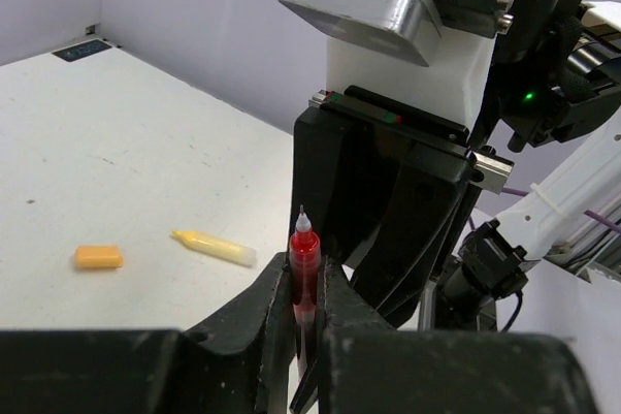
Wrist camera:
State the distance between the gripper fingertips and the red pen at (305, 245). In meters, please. 0.030 m
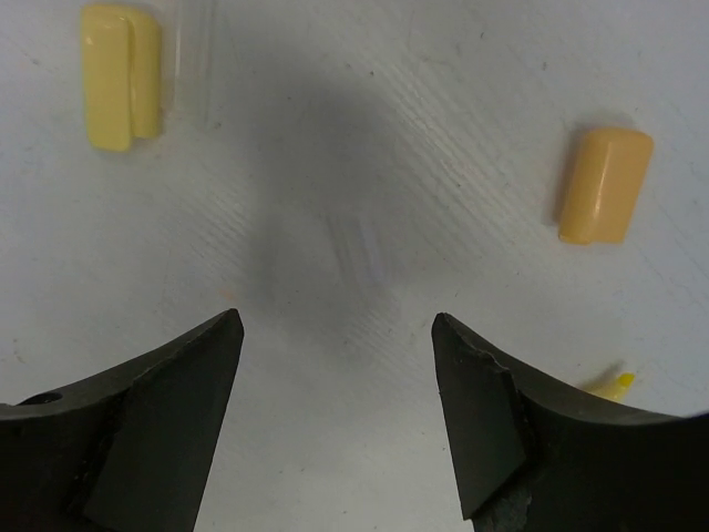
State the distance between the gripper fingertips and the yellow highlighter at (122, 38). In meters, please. 0.113 m
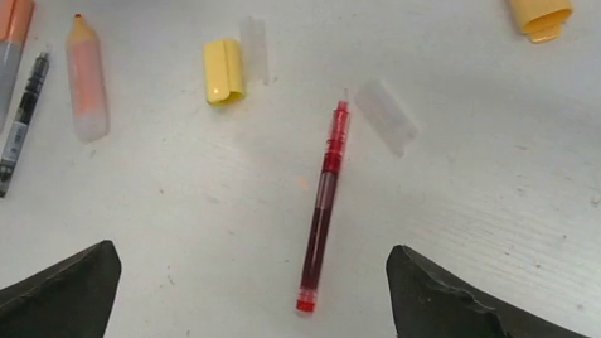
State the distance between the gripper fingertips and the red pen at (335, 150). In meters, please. 0.133 m
